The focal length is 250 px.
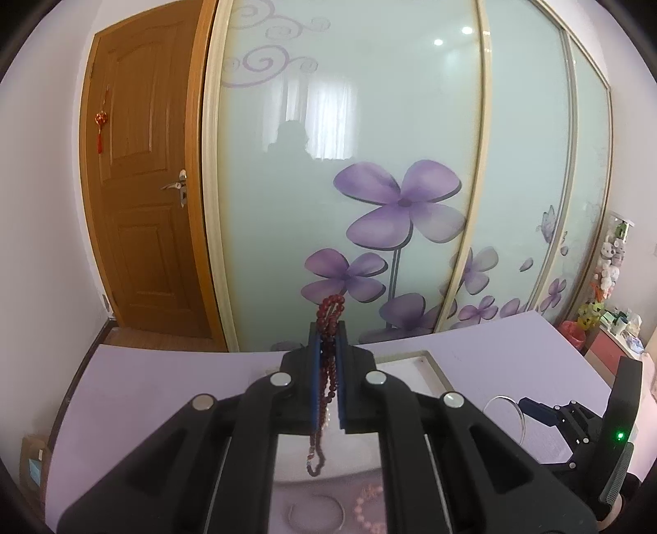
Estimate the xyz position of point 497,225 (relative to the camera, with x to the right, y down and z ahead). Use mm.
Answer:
(693, -175, 853)

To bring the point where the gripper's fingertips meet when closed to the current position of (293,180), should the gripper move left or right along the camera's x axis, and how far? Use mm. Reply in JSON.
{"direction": "left", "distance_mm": 88}

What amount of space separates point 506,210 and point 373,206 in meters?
0.620

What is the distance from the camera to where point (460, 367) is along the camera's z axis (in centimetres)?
42.4

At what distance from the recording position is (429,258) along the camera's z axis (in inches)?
32.46

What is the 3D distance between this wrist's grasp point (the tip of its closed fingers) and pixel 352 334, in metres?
0.823

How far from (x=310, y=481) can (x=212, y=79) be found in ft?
2.636

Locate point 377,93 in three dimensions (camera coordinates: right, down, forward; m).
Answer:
(0.132, -0.463, 0.546)

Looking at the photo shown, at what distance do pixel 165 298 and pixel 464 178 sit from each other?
5.241ft

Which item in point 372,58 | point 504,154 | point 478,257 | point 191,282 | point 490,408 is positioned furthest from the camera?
point 191,282

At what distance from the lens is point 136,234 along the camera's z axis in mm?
1076

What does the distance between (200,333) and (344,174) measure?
1.306m

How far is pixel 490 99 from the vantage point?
569 mm

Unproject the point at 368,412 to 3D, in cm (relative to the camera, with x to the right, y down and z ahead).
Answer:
(1.2, 4.3, 6.5)

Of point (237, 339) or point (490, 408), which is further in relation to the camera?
point (237, 339)

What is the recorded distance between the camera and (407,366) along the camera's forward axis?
16.78 inches

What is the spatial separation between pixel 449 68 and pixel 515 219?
0.693 m

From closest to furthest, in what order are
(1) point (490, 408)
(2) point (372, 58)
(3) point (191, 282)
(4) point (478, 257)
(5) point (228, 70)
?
(1) point (490, 408) < (5) point (228, 70) < (2) point (372, 58) < (4) point (478, 257) < (3) point (191, 282)

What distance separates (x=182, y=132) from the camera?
89.1 cm

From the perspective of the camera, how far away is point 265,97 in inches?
19.96

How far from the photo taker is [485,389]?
36.8 centimetres

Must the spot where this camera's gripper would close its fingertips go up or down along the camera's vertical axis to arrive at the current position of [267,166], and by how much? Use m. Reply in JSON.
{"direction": "up", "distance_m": 0.293}

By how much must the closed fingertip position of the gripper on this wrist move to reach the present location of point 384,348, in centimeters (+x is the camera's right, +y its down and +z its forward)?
(11.3, 12.6, 34.5)

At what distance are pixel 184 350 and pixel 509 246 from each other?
6.054ft

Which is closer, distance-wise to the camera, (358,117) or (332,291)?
(358,117)

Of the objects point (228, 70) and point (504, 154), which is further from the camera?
point (504, 154)

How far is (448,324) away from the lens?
1072mm
